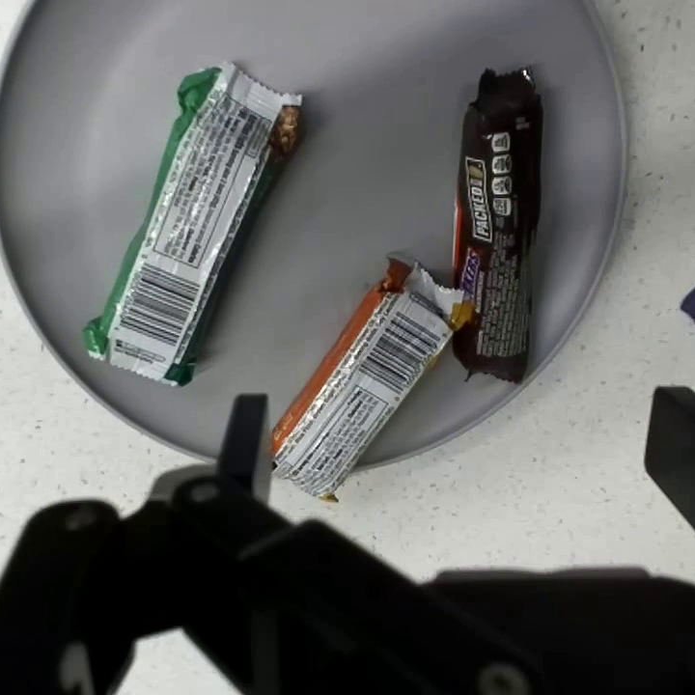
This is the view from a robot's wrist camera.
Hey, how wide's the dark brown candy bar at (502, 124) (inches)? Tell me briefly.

1.4in, roughly.

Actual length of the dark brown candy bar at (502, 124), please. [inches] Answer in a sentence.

I'd put the dark brown candy bar at (502, 124) at 5.1in.

